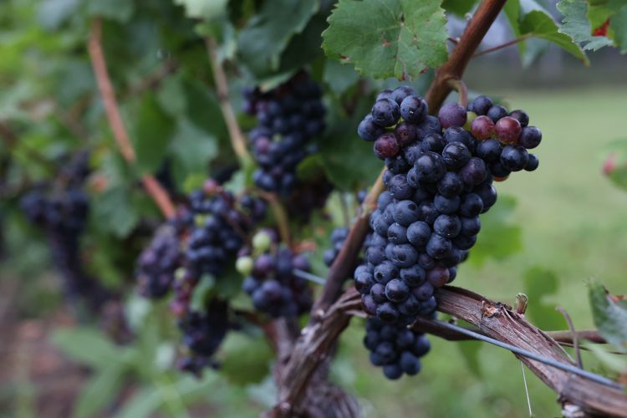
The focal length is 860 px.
Operator: How big is the bunch of purple grapes at (433, 194) along its longest side in cm? Just the number.
Robot: 12.8
Operator: Tell me how wide the bunch of purple grapes at (433, 194) is. I need it in cm. Just the number.
Robot: 7.9
Operator: From where this photo was taken, how far away is the grapevine branch at (118, 118) in cm? Just the number.
Robot: 91.8
Operator: How far does the camera sit from the bunch of purple grapes at (433, 194) in cm? Just the number.
Robot: 46.0
